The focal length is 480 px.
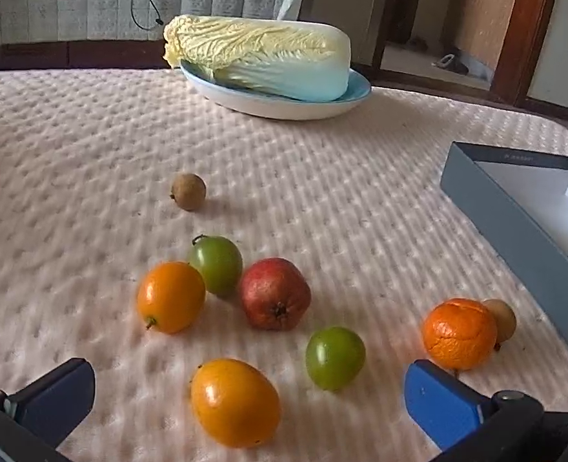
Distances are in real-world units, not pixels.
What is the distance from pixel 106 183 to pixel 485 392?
273 mm

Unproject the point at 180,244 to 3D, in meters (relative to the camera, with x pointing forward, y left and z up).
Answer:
(0.279, 0.061, -0.008)

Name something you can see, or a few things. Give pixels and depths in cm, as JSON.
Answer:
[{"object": "wrinkled tangerine", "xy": [458, 335], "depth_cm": 21.6}, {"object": "blue plate", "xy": [318, 108], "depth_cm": 43.3}, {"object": "red fruit", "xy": [274, 294], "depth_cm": 22.2}, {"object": "cabbage", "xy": [260, 53], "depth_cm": 45.4}, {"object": "green fruit", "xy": [334, 358], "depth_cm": 20.2}, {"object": "small brown fruit", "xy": [502, 320], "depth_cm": 24.0}]

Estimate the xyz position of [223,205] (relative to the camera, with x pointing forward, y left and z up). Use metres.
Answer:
(0.321, 0.041, 0.017)

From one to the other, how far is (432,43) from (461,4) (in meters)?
0.422

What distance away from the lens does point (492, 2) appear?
280.3cm

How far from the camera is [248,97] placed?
0.418 meters

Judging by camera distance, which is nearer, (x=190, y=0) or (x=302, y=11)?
(x=190, y=0)

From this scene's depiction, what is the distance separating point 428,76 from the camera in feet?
8.736

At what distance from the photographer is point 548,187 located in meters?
0.427

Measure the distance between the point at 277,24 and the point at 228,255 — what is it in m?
0.313

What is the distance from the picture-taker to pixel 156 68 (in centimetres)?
171.1

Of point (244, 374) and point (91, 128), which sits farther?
point (91, 128)

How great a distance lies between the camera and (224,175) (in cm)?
35.5

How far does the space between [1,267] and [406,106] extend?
0.482 meters

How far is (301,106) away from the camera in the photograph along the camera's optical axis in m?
0.424

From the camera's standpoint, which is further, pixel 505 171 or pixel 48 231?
pixel 505 171

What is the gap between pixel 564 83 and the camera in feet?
8.263
